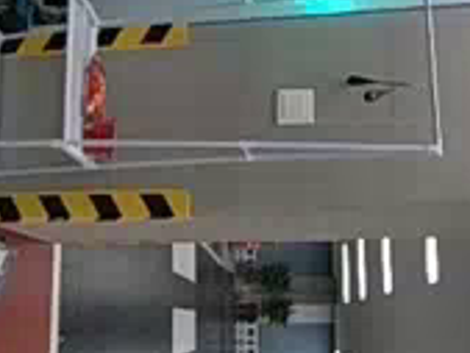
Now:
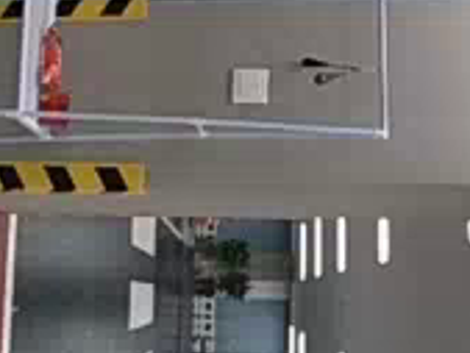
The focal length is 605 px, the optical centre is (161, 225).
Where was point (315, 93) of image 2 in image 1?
[363, 110]
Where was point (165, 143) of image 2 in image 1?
[210, 167]
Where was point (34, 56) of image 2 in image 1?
[78, 87]
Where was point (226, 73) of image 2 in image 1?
[270, 95]
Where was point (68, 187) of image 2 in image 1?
[113, 215]
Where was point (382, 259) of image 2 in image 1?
[431, 279]
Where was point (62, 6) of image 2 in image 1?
[103, 36]
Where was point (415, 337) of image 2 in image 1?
out of view
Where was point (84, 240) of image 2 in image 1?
[127, 268]
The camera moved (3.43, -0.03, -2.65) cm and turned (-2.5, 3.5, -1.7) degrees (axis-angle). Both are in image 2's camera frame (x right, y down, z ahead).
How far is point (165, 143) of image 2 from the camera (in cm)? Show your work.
Same point in image 1: (210, 167)
Lens distortion: small
Without the rotation = (210, 167) rotated by (2.5, -3.5, 1.7) degrees = (175, 141)
Shift in x = 175 - 165 = 10 px
Pixels from centre = 175 - 161 = 14 px
Depth = (focal length * move right - pixels from centre * move ahead) / shift = (605 * 3.43 - 14 * (-2.65)) / 10 = (2075.15 - (-37.1)) / 10 = 2112.25 / 10 = 211.2 cm
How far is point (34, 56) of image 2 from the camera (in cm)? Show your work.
Same point in image 1: (78, 87)
Lens distortion: small
Without the rotation = (78, 87) rotated by (2.5, -3.5, 1.7) degrees = (43, 54)
Shift in x = 43 - 34 = 9 px, too small to triangulate
Depth by eye ~ 190.2 cm
